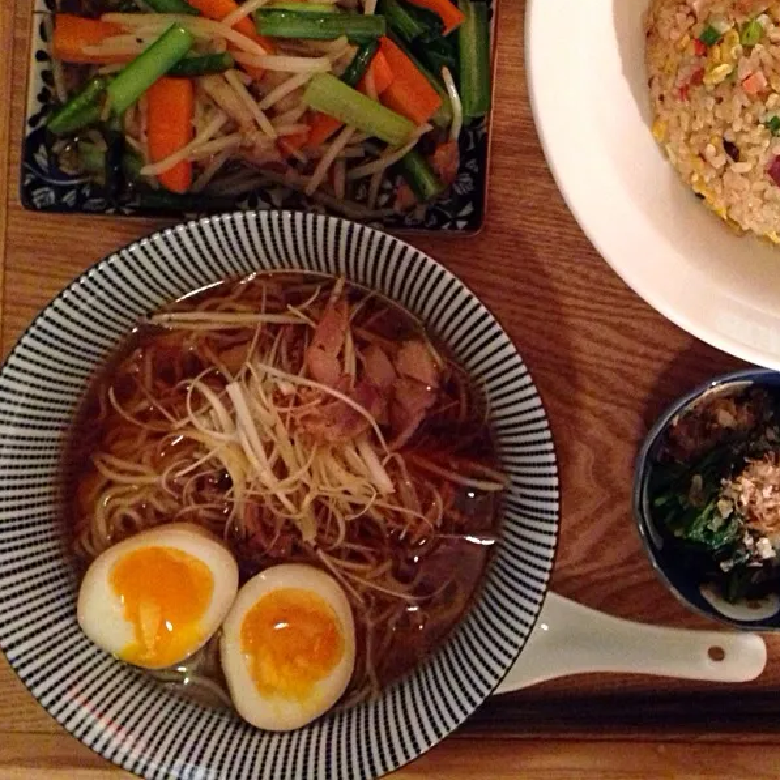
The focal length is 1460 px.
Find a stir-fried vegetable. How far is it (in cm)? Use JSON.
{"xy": [263, 64], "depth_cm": 53.2}
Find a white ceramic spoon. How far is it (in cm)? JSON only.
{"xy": [629, 648], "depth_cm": 50.8}
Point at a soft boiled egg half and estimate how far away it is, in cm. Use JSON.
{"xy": [158, 595], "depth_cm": 49.2}
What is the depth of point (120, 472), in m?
0.517
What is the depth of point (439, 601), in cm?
52.6
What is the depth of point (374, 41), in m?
0.531
